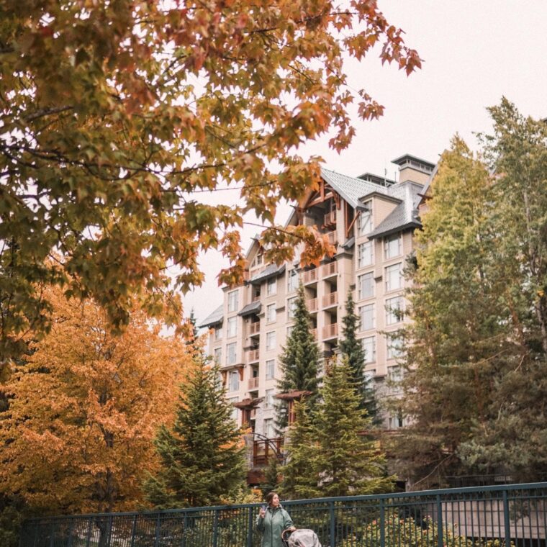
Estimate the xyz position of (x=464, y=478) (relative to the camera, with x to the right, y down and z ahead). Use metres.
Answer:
(9.05, 9.73, 35.56)

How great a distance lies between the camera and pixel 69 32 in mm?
6754

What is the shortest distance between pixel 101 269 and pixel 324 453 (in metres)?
22.0

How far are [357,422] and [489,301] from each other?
9326 mm

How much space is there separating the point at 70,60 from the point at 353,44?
5.04m

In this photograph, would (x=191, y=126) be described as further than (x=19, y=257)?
No

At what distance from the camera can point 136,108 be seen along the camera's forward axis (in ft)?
23.5

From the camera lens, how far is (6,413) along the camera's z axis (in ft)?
84.8

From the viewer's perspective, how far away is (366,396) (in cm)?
4912

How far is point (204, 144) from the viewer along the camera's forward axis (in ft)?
33.1

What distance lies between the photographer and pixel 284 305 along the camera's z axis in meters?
64.2

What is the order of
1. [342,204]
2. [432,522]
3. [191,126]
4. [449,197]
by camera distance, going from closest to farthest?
[191,126]
[432,522]
[449,197]
[342,204]

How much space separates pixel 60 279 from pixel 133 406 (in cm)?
1676

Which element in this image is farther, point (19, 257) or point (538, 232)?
point (538, 232)

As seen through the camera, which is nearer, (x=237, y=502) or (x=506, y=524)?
(x=506, y=524)

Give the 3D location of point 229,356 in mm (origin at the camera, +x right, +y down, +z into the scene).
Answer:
(-4118, 7861, 71000)

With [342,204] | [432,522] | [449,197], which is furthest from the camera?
[342,204]

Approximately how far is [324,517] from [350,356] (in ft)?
120

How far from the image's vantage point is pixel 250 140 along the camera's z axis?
9.98m

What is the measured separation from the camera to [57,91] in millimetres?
7250

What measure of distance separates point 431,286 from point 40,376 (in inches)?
741

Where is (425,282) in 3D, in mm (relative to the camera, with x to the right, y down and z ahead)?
(7926, 468, 39094)

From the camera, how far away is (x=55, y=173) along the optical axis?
8.05 metres
